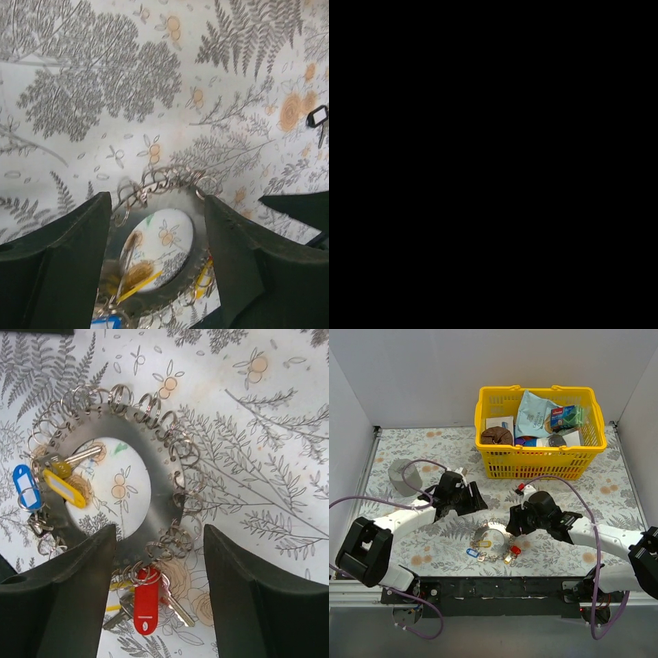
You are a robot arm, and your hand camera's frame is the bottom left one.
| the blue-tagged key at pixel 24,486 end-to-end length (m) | 0.047 |
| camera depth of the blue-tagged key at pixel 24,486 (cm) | 25.5 |
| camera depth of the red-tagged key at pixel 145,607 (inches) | 7.6 |
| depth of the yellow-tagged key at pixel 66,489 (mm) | 223 |
